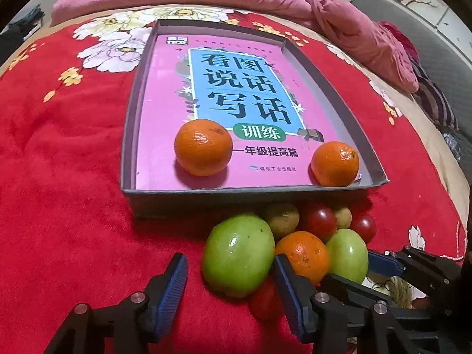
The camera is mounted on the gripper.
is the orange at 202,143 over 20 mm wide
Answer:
Yes
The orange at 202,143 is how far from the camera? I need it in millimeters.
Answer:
Roughly 118 mm
